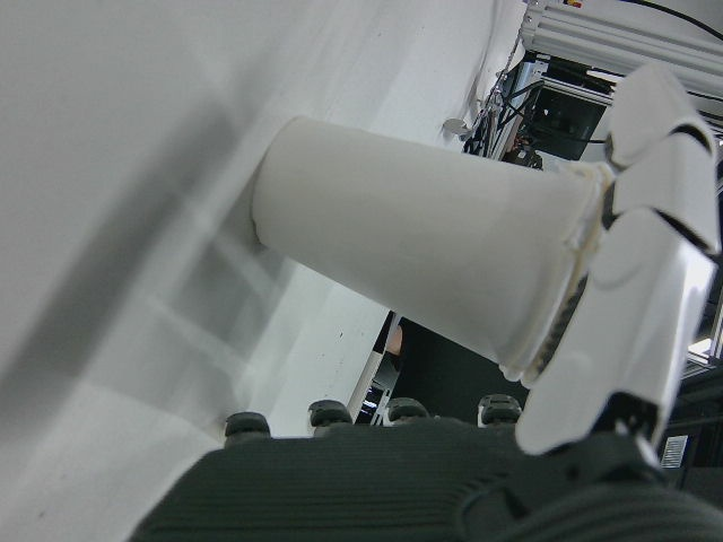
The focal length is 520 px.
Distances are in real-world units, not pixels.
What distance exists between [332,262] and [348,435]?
0.093m

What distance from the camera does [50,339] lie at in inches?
4.73

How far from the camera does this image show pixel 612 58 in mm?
645

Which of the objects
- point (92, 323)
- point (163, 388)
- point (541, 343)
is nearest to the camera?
point (92, 323)

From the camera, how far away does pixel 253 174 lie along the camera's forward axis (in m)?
0.181

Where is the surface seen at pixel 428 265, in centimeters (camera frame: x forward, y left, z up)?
(16.1, -2.0, 0.3)

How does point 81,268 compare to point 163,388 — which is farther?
point 163,388

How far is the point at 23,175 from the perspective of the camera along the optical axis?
0.099 metres

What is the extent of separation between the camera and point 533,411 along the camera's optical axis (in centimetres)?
8.9

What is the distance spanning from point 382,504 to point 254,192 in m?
0.131

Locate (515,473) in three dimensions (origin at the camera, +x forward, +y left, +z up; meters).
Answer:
(0.080, -0.023, -0.031)

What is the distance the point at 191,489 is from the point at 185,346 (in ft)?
0.332

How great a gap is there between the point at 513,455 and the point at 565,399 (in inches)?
0.55

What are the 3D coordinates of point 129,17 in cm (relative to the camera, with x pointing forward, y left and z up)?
(10.8, 4.8, 5.3)

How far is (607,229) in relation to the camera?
0.098m

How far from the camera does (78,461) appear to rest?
5.80 inches

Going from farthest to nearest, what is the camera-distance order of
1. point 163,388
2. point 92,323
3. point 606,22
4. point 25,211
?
1. point 606,22
2. point 163,388
3. point 92,323
4. point 25,211

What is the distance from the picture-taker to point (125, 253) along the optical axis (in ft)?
0.440

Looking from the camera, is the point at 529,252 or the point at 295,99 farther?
the point at 295,99

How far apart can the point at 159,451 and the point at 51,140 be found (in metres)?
0.128

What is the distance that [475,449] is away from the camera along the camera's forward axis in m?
0.091

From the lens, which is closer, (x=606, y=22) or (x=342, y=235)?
(x=342, y=235)

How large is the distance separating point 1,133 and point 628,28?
73.9cm
